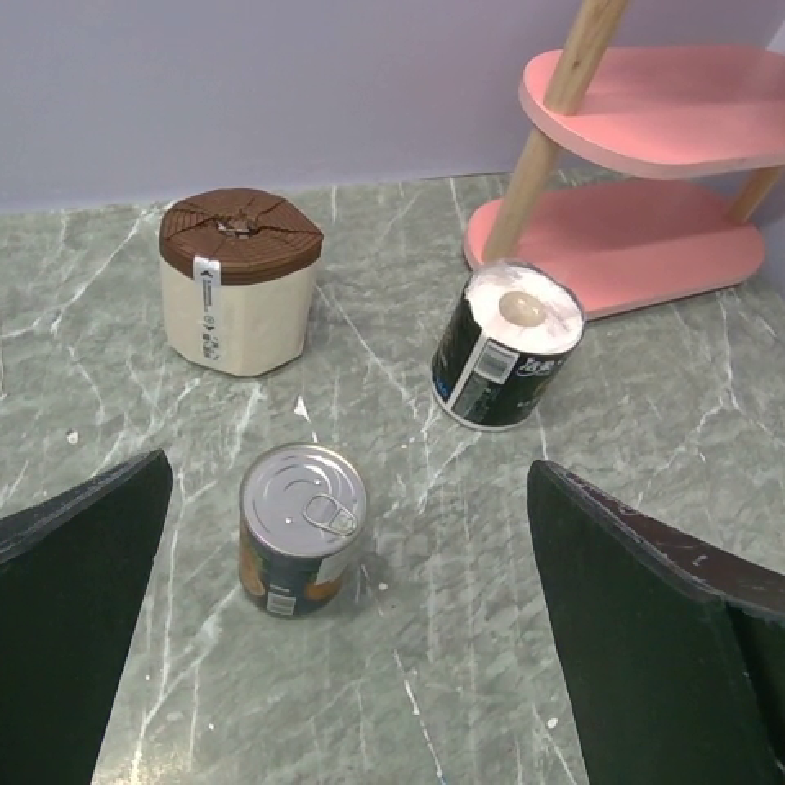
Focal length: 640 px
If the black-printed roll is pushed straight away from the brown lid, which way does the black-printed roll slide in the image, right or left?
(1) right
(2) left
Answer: (1)
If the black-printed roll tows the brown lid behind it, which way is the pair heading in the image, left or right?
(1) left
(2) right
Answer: (2)
